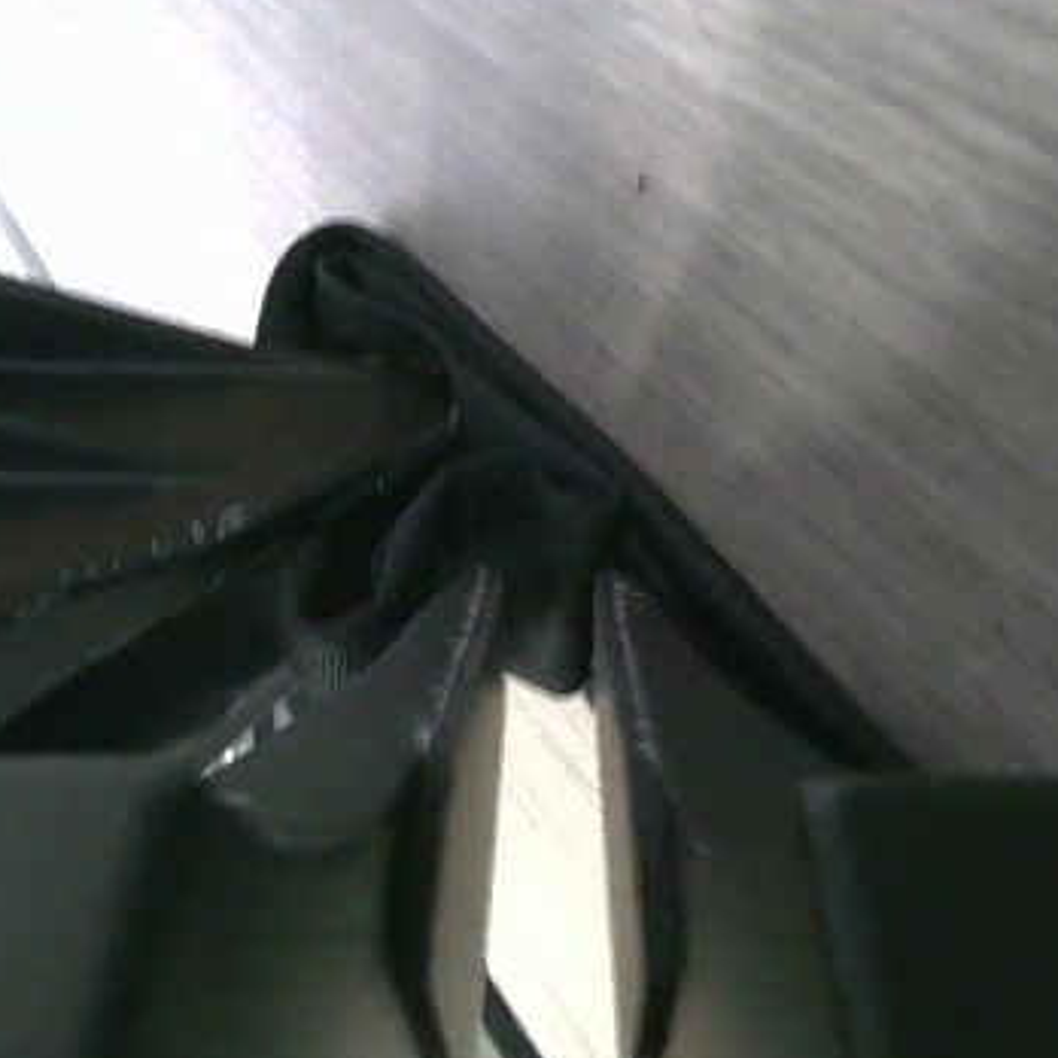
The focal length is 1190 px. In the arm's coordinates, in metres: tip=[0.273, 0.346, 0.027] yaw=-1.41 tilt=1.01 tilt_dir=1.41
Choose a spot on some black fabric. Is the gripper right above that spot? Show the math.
Black fabric: at (542, 500)
Spot straight below the gripper: (547, 589)
Offset right in the picture ≈ -0.004 m
Offset up in the picture ≈ 0.011 m
Picture right, in the arm's axes = (cos(yaw), sin(yaw)) = (cos(-1.41), sin(-1.41)) = (0.160, -0.987)
Picture up, in the arm's axes = (-sin(yaw), cos(yaw)) = (0.987, 0.160)
Move = offset right × picture right + offset up × picture up = -0.004 × (0.160, -0.987) + 0.011 × (0.987, 0.160) = (0.010, 0.006) m
Target = tip + move = (0.273, 0.346) + (0.010, 0.006) = (0.283, 0.352) m
Distance to move = √(0.010² + 0.006²) = 0.012 m
Lined up (within 0.02 m)? 0.012 < 0.02, so yes
